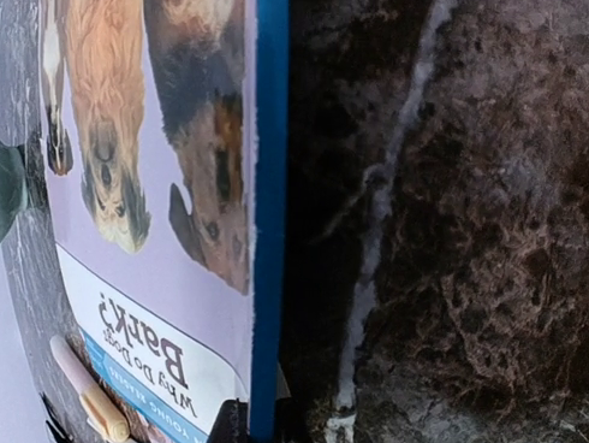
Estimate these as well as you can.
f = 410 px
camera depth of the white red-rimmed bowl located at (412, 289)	Not in frame
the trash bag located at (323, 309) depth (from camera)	Not in frame
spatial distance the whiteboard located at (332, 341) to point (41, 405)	Not visible
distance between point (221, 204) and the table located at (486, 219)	0.053 metres
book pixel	(149, 98)
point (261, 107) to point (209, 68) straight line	0.024 metres
